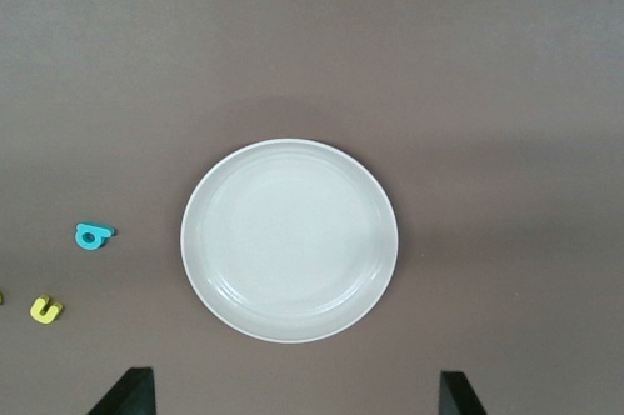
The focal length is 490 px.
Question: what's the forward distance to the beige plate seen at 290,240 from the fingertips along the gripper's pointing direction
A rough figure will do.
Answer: 0.30 m forward.

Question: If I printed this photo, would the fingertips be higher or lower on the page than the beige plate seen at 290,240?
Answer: Lower.

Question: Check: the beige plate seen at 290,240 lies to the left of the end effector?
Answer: yes

